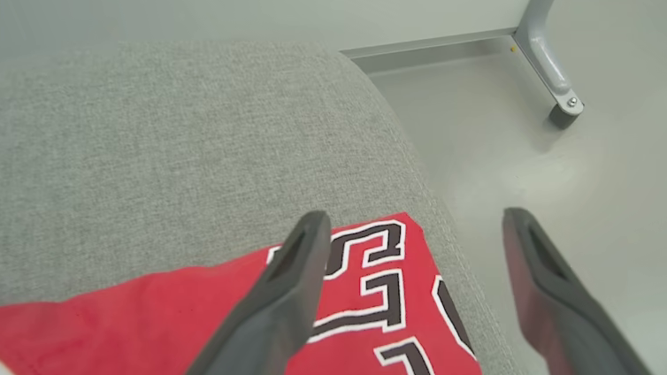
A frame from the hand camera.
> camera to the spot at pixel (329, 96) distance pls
I'd estimate 11.1 inches.
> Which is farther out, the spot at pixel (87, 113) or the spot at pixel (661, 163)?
That's the spot at pixel (661, 163).
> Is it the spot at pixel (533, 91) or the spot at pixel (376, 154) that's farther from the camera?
The more distant is the spot at pixel (533, 91).
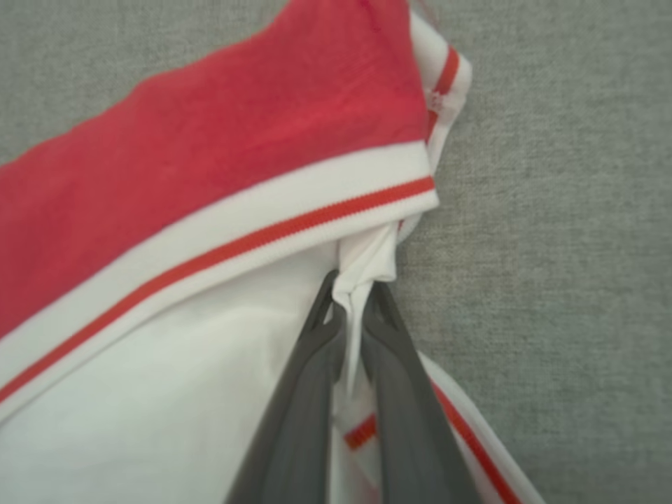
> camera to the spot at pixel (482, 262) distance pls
I'd estimate 3.5 inches.
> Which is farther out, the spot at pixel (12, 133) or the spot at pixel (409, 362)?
That's the spot at pixel (12, 133).
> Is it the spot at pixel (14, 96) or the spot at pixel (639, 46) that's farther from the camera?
The more distant is the spot at pixel (14, 96).
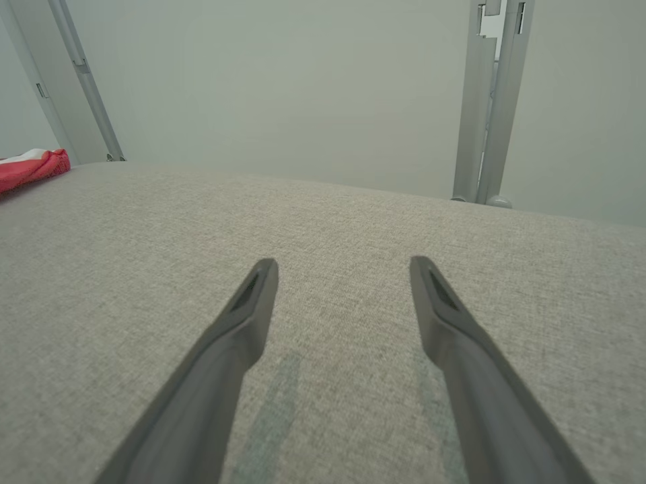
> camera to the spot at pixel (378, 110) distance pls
I'd estimate 21.3 inches.
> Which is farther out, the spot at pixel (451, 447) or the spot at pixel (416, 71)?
That's the spot at pixel (416, 71).
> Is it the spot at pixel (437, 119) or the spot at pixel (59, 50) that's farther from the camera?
The more distant is the spot at pixel (59, 50).
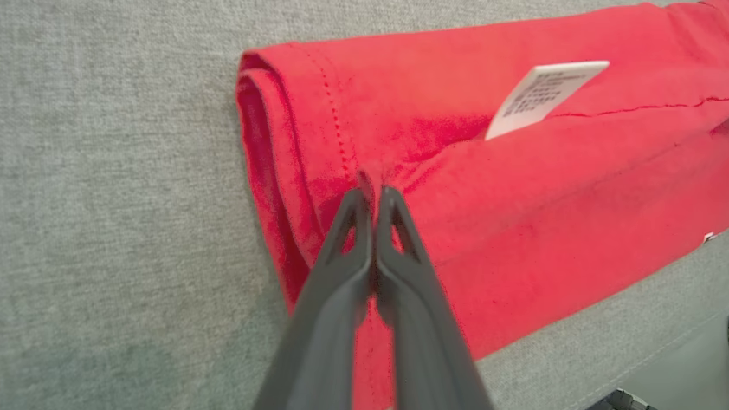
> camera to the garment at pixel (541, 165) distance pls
I'd estimate 5.8 inches.
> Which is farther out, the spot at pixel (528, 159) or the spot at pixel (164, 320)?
That's the spot at pixel (528, 159).
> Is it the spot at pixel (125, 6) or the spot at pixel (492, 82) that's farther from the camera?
The more distant is the spot at pixel (492, 82).
